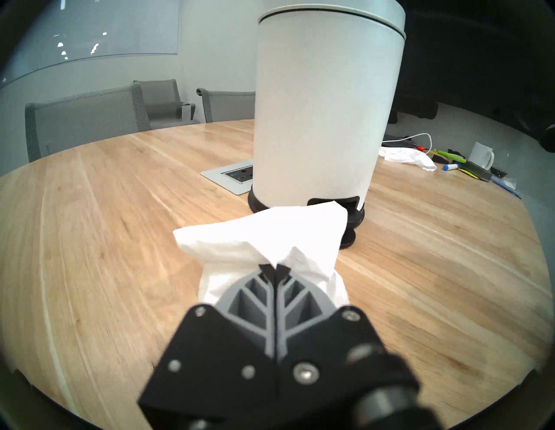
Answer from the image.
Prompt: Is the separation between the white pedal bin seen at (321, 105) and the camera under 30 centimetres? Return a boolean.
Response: True

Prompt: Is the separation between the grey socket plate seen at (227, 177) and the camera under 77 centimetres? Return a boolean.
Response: True

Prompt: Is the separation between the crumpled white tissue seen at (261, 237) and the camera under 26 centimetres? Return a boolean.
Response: True

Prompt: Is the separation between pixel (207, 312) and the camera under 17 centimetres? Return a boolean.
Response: True

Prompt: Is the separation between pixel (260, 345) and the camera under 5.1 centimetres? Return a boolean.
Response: False

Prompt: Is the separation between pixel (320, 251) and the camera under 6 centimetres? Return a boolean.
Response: False

